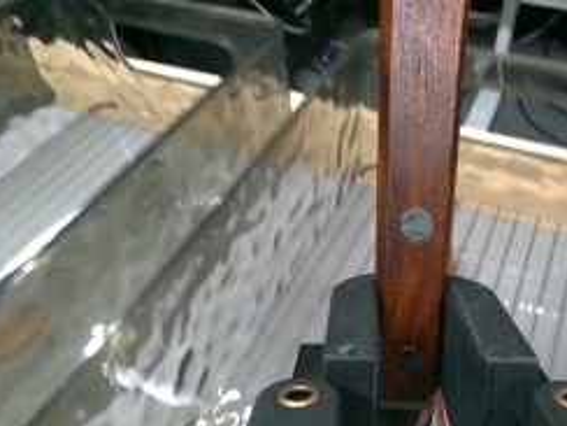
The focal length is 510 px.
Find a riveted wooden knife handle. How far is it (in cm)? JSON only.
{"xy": [424, 24], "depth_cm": 7.6}
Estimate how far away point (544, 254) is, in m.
0.24
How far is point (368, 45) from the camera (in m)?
0.23
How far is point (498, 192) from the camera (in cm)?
25.9
